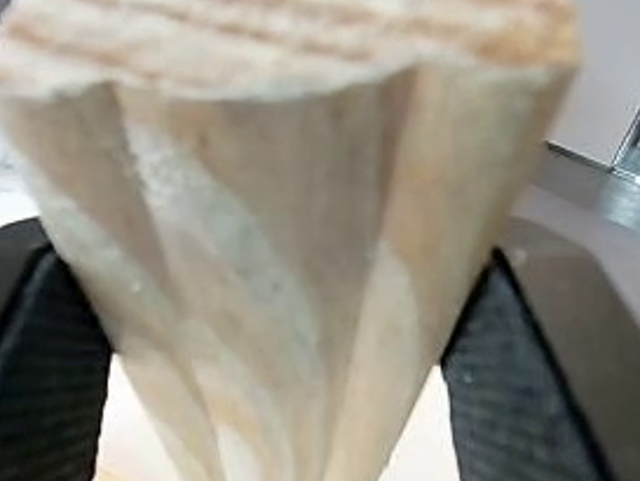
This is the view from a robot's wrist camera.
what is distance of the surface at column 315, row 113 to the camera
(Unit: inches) Roughly 2.3 in
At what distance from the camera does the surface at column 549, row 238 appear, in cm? Roughly 7.7 cm
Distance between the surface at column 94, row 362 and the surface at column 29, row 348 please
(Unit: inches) Roughly 0.7 in
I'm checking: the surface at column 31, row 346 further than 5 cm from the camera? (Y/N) Y
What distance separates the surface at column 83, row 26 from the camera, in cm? Roughly 6.0 cm
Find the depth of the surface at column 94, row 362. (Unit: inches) Roughly 3.2 in
